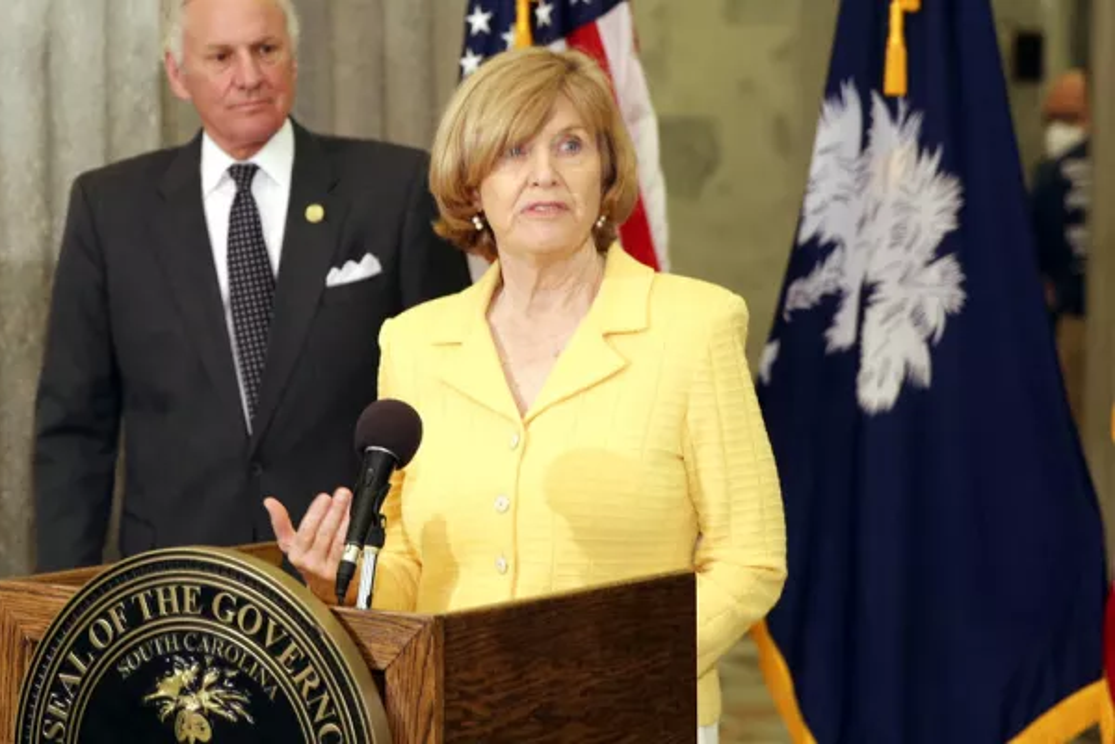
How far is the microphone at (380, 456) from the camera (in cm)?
327.1
